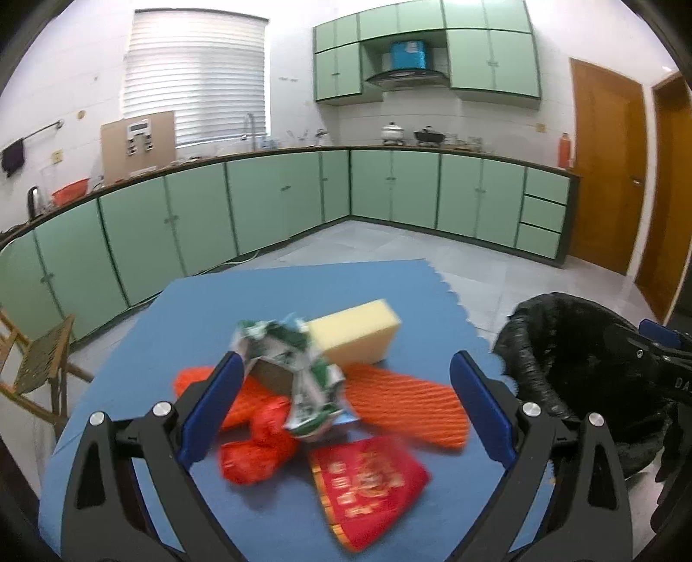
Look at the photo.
Comparing pixel 334,478 with pixel 442,282, the object at greater depth is pixel 442,282.
Pixel 384,58 has a depth from the camera of 221.0 cm.
The table @ 268,294 and pixel 522,248 differ in depth, and the closer of them is the table @ 268,294.
Taking pixel 423,435 as the reference, pixel 307,102 is farther away by 227.3 cm.
The range from the camera to pixel 491,98 is 170.3 cm.
